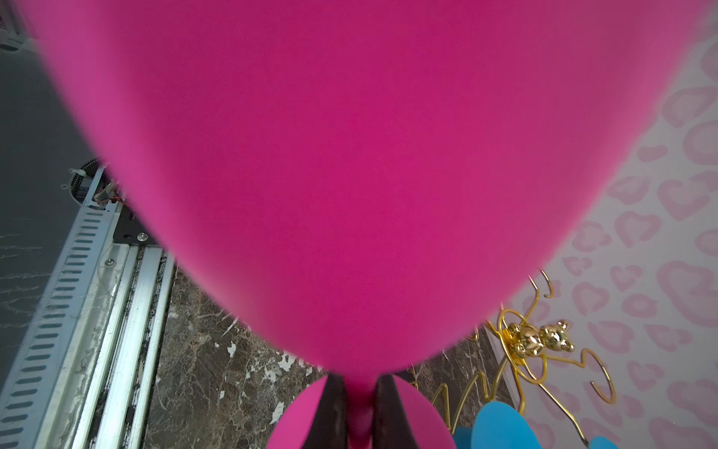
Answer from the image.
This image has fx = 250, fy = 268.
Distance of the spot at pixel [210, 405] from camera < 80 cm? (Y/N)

Y.

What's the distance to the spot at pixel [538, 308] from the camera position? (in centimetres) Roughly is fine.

61 cm.

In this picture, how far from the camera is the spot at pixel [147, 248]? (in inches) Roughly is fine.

16 in.

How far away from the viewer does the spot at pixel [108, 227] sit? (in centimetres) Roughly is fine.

39 cm.

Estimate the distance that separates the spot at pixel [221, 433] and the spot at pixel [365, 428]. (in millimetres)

371 mm.

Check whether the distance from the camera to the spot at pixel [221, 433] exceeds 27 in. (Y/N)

N.

